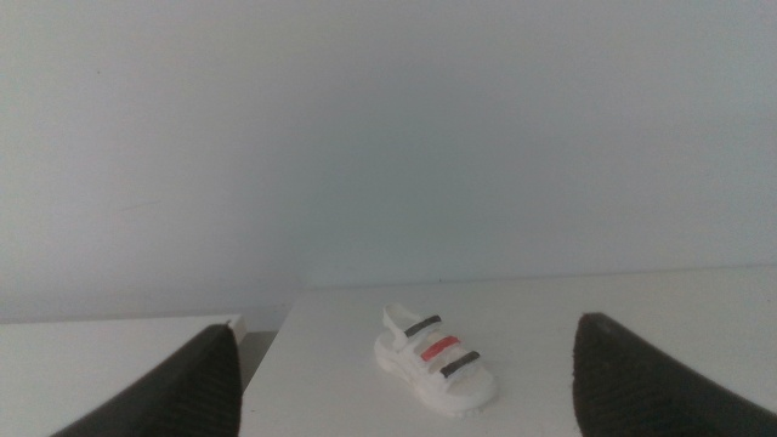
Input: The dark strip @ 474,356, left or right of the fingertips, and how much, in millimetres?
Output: The arm's lateral step to align the jaws with the dark strip @ 474,356 is 66 mm right.
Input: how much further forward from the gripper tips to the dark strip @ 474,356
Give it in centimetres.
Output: Projected onto the approach axis, the distance from the fingertips to the dark strip @ 474,356 comes to 27.8 cm.
